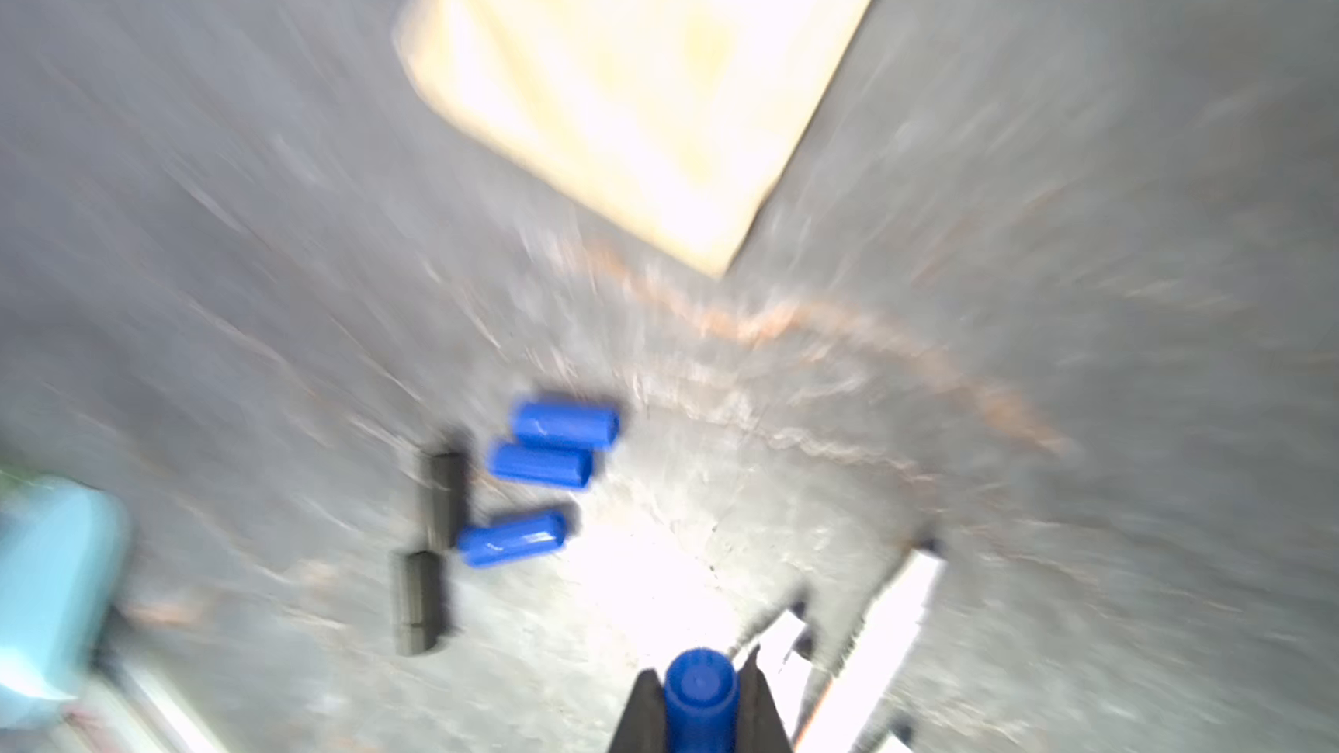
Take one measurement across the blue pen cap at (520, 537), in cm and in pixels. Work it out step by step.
Physical span ≈ 4.1 cm
Edges: (460, 551), (567, 528)
Span in the image = √((567 − 460)² + (551 − 528)²) = 109 px
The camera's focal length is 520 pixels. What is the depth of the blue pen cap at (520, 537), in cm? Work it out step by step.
Depth = focal length × physical span / span in the image = 520 × 4.1 / 109 = 19.6 cm
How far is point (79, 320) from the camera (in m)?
0.238
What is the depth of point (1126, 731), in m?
0.160
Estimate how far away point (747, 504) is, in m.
0.180
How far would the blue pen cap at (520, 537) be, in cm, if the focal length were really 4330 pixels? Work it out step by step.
Depth = focal length × physical span / span in the image = 4330 × 4.1 / 109 = 162.9 cm
